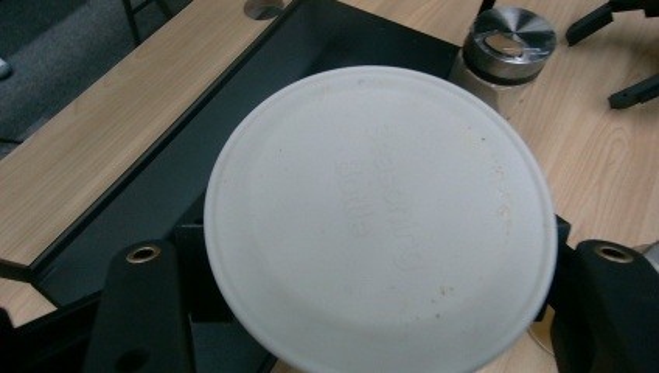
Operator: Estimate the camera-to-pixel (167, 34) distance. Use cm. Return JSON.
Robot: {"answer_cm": 41.9}
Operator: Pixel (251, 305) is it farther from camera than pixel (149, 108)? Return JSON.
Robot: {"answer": false}
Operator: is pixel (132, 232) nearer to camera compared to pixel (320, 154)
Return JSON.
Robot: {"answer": false}
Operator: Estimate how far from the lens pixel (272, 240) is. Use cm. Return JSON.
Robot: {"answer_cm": 7.5}
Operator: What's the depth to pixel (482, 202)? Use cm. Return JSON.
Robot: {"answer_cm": 7.8}
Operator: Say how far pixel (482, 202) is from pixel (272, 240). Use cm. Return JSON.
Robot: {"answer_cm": 4.9}
